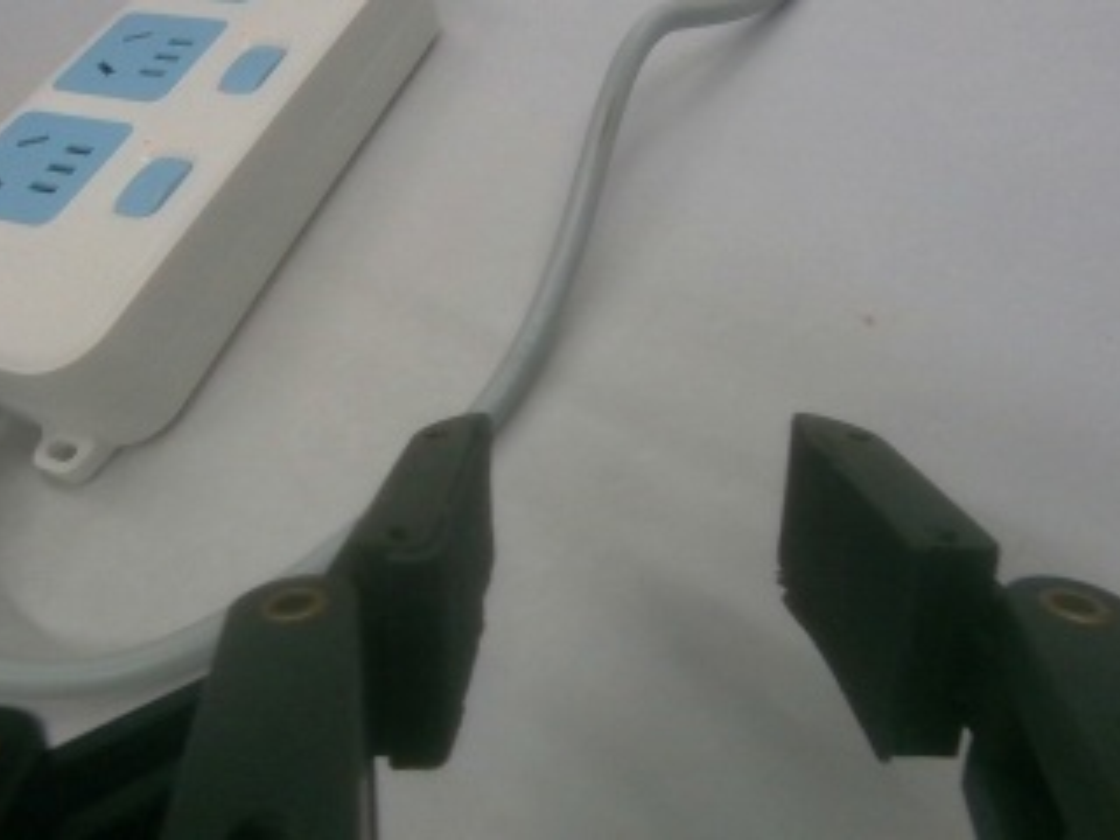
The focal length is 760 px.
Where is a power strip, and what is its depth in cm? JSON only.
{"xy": [57, 288], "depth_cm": 15.1}
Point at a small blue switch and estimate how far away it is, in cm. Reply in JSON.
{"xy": [148, 190], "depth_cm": 16.4}
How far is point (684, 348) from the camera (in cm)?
16.8
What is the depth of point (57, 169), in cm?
17.1
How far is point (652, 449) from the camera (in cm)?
15.5
